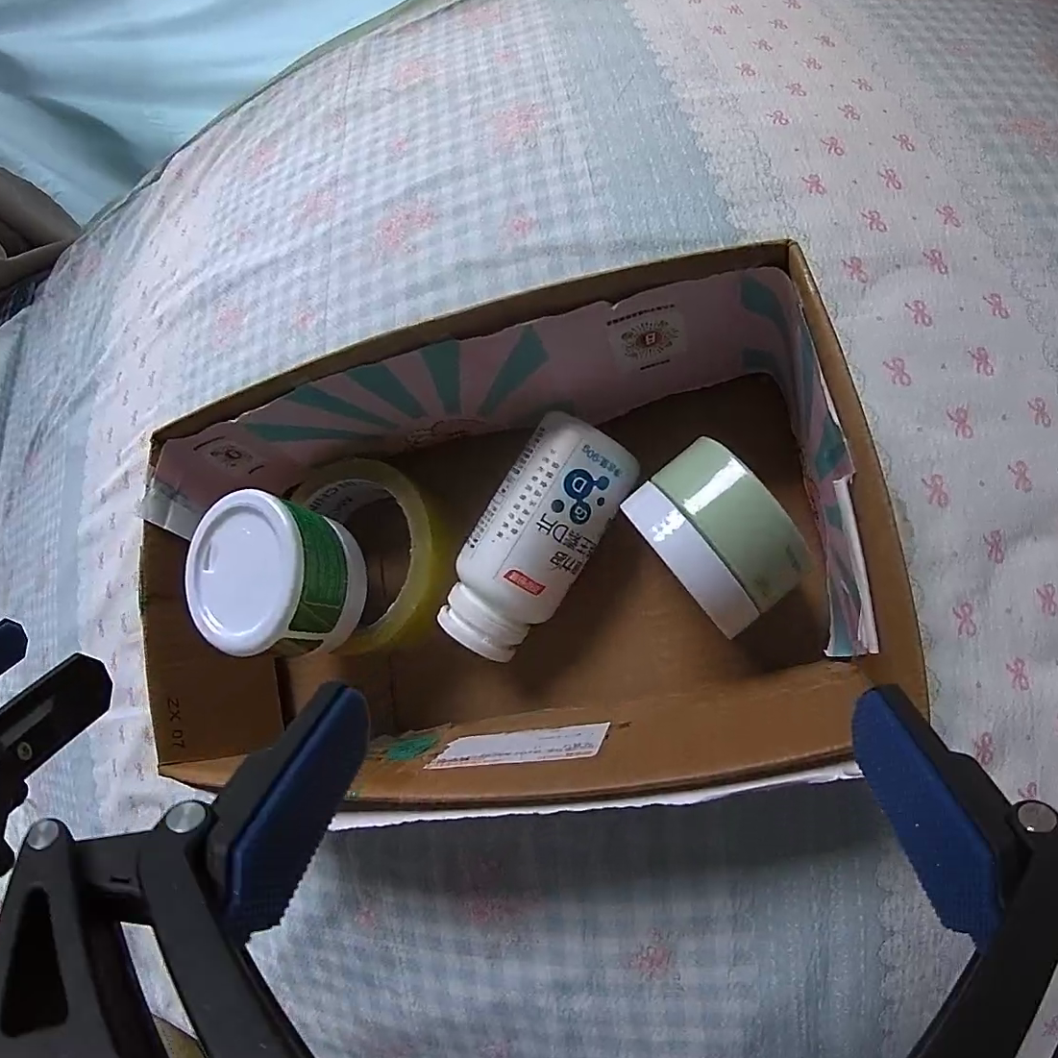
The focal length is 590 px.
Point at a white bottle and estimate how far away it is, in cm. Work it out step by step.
Pixel: (569, 478)
Opposite edges: (466, 646), (600, 432)
Span in pixels = √((600 − 466)² + (646 − 432)²) = 252 px
Physical span ≈ 10.5 cm
Depth = focal length × physical span / span in pixels = 590 × 10.5 / 252 = 24.6 cm
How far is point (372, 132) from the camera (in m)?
0.374
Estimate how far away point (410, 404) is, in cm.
24.8
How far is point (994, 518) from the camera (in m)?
0.230
